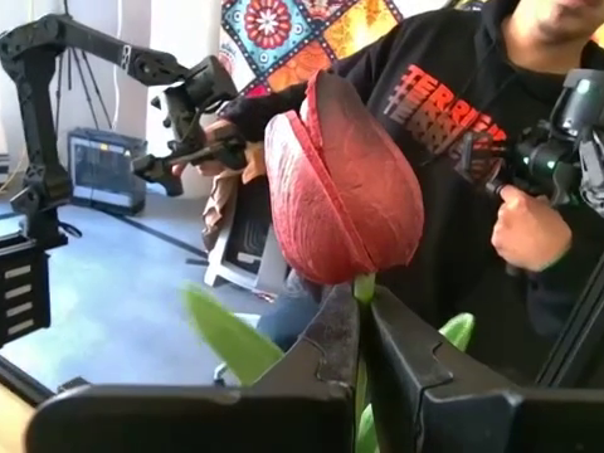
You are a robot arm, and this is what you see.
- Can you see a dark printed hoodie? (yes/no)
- yes
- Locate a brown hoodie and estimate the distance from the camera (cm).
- I can't find the brown hoodie in this picture.
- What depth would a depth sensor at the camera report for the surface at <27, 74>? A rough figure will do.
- about 74 cm
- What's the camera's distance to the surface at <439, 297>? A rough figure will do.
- about 62 cm
